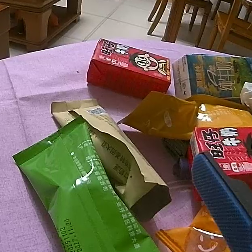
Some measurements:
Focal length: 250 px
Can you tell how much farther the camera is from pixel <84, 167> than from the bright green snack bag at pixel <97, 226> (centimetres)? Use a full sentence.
The additional distance from the camera to pixel <84, 167>, beyond the bright green snack bag at pixel <97, 226>, is 2.6 cm.

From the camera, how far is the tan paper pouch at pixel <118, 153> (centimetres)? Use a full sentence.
In camera coordinates, the tan paper pouch at pixel <118, 153> has a depth of 18.3 cm.

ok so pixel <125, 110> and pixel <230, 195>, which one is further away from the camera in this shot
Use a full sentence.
Of the pair pixel <125, 110> and pixel <230, 195>, the one farther out is pixel <125, 110>.

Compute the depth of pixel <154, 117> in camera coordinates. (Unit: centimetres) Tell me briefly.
The camera sees pixel <154, 117> at a depth of 23.1 cm.

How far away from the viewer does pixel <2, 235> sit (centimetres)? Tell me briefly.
The camera depth at pixel <2, 235> is 14.8 cm.

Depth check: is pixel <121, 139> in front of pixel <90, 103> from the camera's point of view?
Yes

